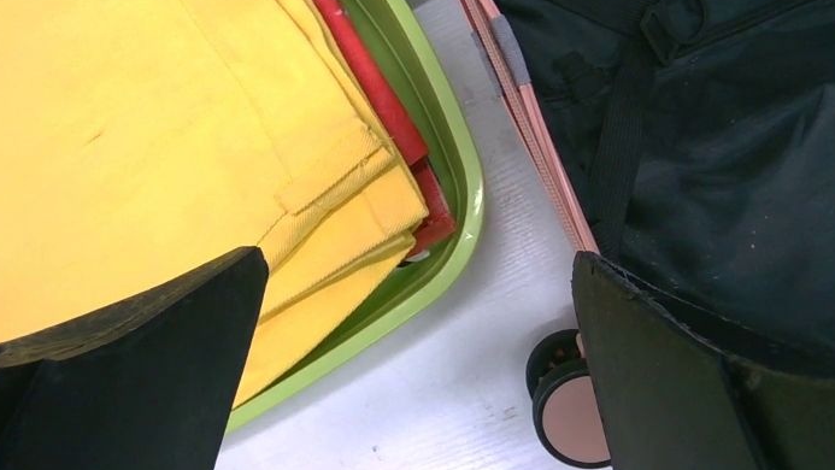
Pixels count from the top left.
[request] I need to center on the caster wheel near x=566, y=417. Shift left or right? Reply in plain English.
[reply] In this image, the caster wheel near x=566, y=417 sits on the gripper's right.
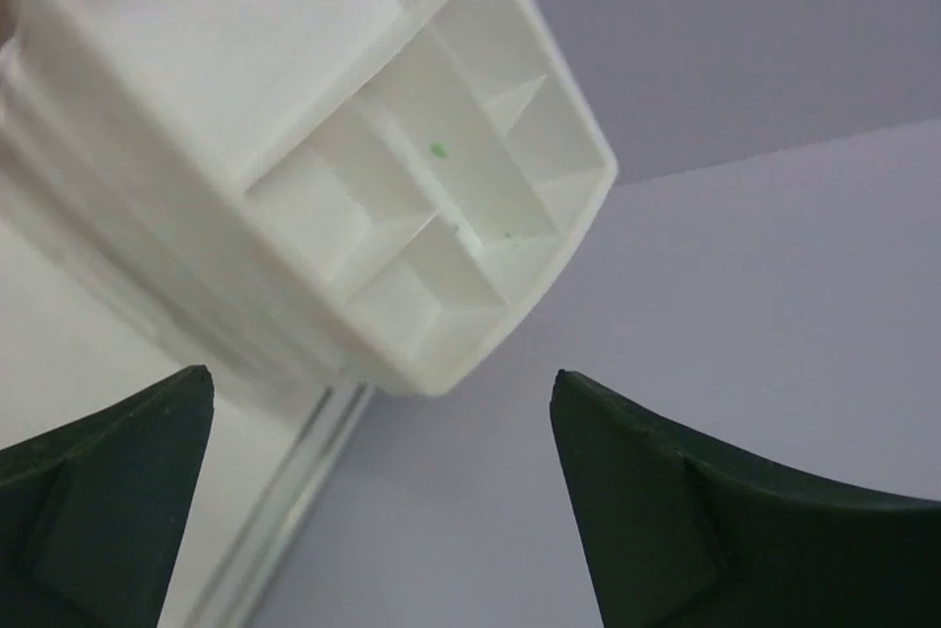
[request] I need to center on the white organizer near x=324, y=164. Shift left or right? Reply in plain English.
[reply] In this image, the white organizer near x=324, y=164 sits on the gripper's left.
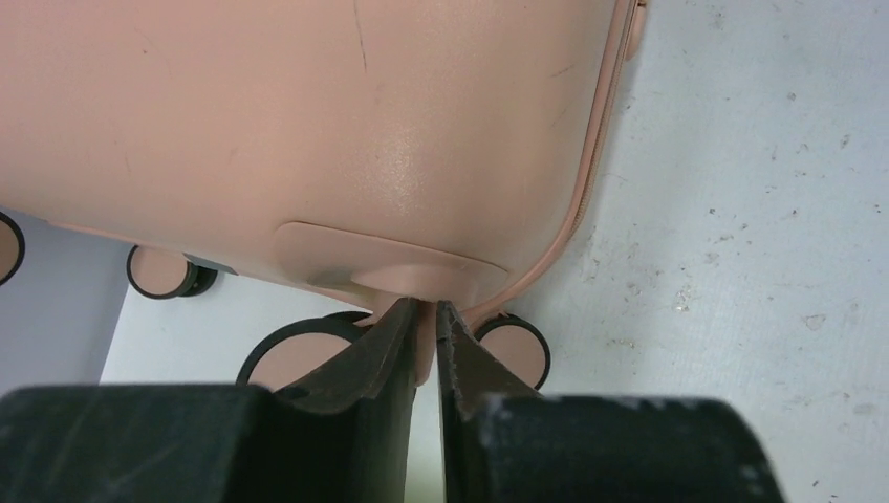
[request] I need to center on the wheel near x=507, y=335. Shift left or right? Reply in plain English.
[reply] In this image, the wheel near x=507, y=335 sits on the gripper's right.
